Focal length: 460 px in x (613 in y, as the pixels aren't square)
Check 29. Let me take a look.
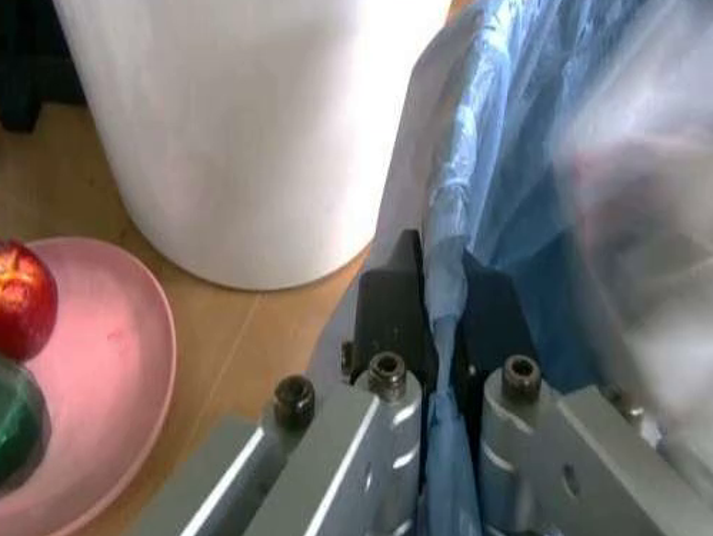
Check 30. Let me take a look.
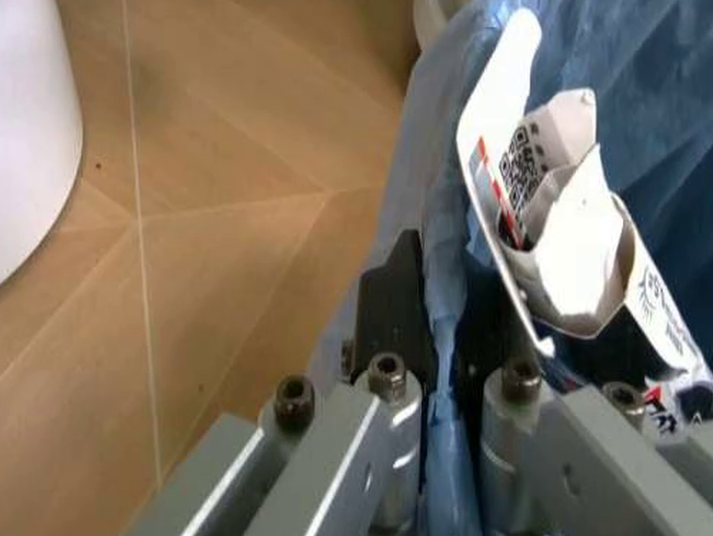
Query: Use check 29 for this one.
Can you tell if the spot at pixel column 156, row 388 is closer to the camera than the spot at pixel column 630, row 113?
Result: no
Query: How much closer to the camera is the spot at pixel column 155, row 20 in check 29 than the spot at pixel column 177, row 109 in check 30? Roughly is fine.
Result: 25 cm
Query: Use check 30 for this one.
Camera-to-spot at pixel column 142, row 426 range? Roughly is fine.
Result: 40 cm
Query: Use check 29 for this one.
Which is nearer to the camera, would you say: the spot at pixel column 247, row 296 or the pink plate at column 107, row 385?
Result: the pink plate at column 107, row 385
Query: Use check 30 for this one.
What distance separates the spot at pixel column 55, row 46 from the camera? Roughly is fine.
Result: 41 cm
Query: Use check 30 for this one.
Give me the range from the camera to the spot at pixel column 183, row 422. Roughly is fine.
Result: 41 cm
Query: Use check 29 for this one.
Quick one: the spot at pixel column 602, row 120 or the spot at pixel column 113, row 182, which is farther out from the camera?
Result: the spot at pixel column 113, row 182
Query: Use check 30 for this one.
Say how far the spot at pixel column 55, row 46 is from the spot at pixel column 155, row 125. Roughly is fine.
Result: 13 cm
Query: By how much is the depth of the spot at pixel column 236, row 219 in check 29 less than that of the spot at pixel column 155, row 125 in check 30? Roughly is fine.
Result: 11 cm
